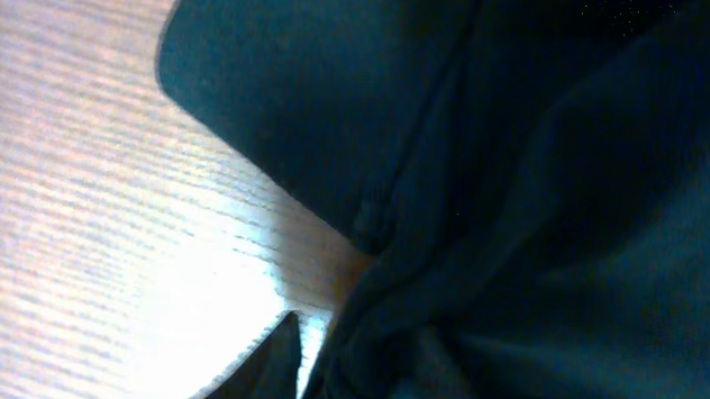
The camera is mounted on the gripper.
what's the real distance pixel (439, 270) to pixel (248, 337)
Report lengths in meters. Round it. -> About 0.06 meters, straight-line.
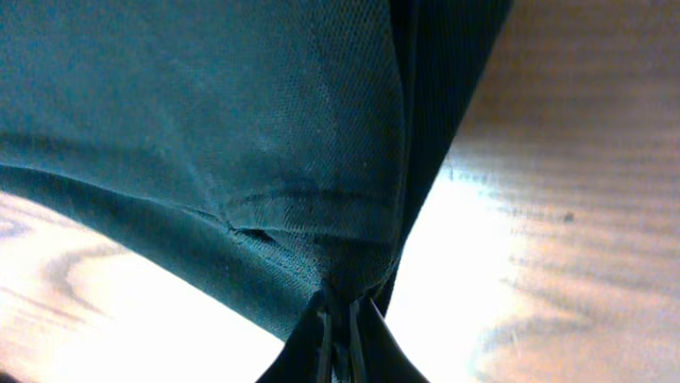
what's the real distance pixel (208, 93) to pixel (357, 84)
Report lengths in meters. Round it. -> About 0.06 meters, straight-line.
